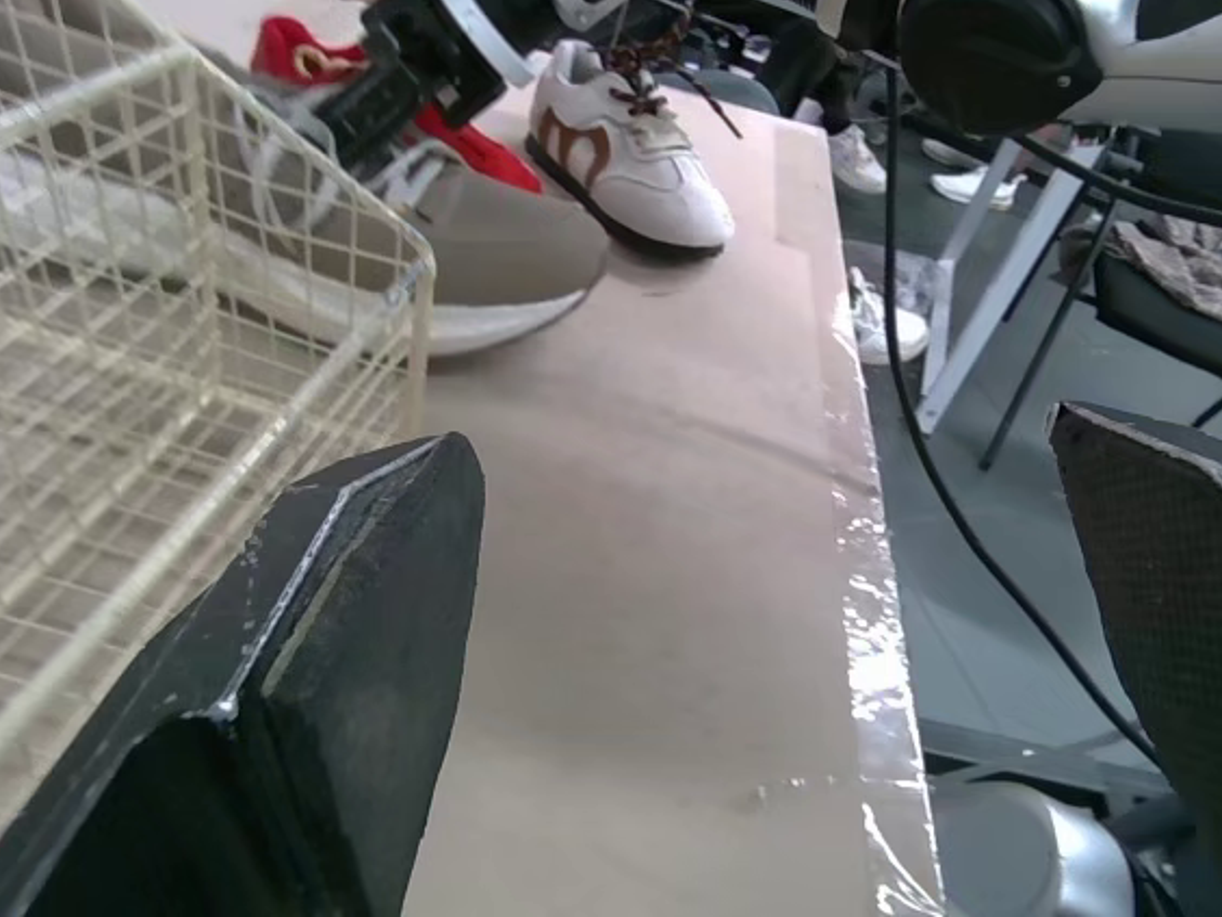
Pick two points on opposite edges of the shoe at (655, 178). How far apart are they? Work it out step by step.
Physical span: about 13.8 cm
Opposite edges: (544, 74), (726, 244)
Span in the image = sqrt((726 - 544)^2 + (244 - 74)^2) = 249 px
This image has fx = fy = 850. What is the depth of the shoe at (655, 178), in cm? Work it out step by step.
Distance = focal length * physical span / span in the image = 850 * 13.8 / 249 = 47.1 cm
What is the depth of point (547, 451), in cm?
31.3
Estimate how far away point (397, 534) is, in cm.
7.1
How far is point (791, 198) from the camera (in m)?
0.537
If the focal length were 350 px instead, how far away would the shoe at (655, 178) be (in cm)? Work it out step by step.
Distance = focal length * physical span / span in the image = 350 * 13.8 / 249 = 19.4 cm
